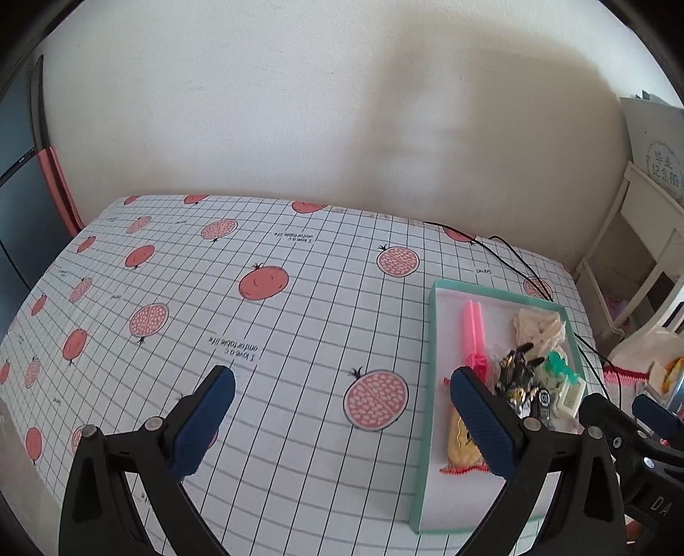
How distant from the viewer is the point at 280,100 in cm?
40.8

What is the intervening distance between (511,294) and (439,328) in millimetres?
125

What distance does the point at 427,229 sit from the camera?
44.5cm

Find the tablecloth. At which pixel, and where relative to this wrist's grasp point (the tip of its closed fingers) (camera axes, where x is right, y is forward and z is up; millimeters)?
[298,308], offset (-50, 199, 17)

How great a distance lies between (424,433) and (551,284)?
37.0 centimetres

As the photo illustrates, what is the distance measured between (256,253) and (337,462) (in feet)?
1.040

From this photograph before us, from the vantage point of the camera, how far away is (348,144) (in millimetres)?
452

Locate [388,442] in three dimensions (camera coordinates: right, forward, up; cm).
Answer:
(4.9, 22.2, -14.3)

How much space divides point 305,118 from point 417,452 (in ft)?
1.834

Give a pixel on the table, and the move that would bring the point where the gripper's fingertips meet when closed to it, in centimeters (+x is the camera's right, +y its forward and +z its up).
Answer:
[257,325], offset (-9.9, 18.0, -0.4)

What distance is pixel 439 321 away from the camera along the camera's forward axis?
1.022 ft

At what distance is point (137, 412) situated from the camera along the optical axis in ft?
0.727

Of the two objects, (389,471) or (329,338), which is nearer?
(389,471)

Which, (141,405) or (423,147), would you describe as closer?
(141,405)

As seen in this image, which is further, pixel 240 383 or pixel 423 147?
pixel 423 147

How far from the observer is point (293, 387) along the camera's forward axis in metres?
0.261

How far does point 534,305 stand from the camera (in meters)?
0.309

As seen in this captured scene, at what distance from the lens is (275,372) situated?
0.271 m

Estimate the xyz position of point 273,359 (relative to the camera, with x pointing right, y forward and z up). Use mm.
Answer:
(-72, 281, -73)
